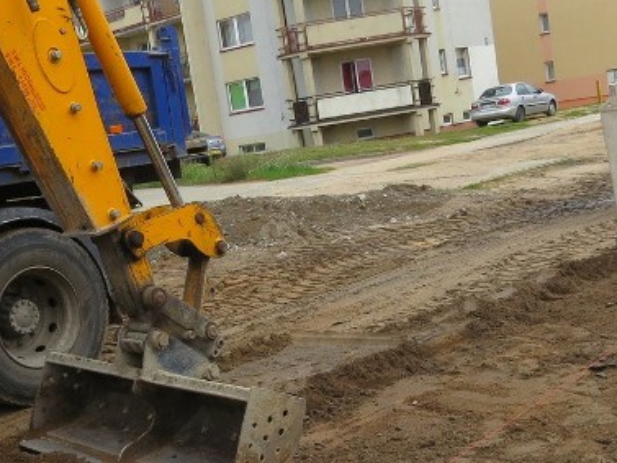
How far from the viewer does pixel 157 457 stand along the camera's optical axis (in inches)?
199

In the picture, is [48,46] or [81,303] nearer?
[48,46]

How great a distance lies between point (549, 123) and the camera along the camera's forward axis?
33550mm

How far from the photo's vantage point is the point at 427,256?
38.1 feet

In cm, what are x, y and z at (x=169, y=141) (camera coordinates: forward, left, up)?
(814, 109, 70)

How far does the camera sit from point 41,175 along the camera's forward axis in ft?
16.4

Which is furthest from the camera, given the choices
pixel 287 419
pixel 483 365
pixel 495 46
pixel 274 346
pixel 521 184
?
pixel 495 46

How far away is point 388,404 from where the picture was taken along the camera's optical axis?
6200 mm

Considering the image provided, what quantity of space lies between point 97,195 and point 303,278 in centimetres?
608

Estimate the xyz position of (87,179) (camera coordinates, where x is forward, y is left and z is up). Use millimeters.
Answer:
(5011, 1071, 253)

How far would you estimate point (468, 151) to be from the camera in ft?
84.9

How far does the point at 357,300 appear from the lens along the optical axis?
9644mm

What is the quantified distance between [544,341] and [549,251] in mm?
3665

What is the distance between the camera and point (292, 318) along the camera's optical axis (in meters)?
9.20

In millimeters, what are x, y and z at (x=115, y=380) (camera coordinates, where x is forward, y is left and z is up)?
(5460, 1024, -790)

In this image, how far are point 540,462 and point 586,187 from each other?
1144 cm

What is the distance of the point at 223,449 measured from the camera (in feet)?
16.0

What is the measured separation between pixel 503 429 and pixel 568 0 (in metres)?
47.7

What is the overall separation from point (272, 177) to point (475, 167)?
4741 mm

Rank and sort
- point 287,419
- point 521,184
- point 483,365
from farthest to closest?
1. point 521,184
2. point 483,365
3. point 287,419

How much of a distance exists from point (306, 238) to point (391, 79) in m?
28.2

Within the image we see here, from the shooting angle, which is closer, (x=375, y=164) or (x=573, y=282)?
(x=573, y=282)
